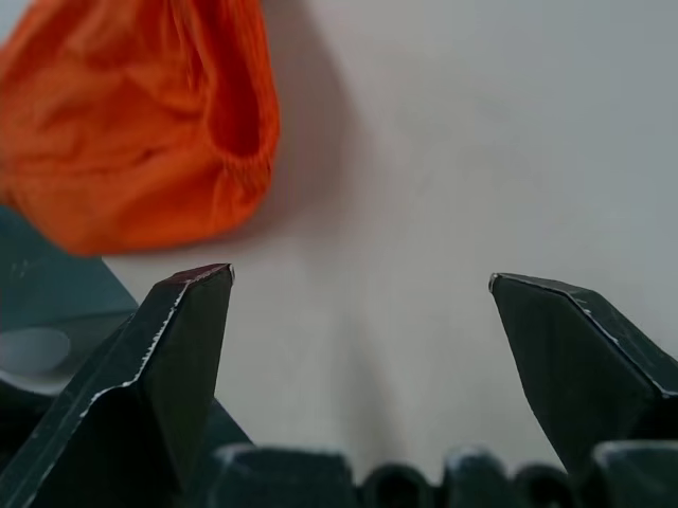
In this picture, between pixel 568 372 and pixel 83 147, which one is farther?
pixel 83 147

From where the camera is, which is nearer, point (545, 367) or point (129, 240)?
point (545, 367)

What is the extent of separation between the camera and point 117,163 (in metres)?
0.207

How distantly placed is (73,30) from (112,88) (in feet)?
0.119

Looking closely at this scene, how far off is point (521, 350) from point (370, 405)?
84mm

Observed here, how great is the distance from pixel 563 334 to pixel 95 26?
0.815ft

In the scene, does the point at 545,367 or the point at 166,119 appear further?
the point at 166,119

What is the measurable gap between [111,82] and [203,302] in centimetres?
19.0

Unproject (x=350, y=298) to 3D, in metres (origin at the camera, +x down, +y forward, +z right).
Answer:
(0.020, 0.174, 0.006)

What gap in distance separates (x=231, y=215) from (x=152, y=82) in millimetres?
87

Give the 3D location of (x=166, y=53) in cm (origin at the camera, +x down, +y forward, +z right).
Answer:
(-9.9, 20.6, -8.4)

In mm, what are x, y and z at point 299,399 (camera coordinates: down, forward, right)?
(59, 165, -14)

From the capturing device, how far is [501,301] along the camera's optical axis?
96 mm

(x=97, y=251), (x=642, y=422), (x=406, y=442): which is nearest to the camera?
(x=642, y=422)

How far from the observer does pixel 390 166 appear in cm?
18.7

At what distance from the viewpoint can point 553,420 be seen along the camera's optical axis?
0.245 ft

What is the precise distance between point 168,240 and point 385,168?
10.6cm

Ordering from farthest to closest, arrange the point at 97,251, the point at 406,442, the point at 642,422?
the point at 97,251, the point at 406,442, the point at 642,422

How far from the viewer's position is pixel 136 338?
61mm

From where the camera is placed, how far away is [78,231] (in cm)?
20.2

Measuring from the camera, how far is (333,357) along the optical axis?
0.168 m

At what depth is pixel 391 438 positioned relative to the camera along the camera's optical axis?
0.486 ft

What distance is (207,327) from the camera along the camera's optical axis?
0.254 ft
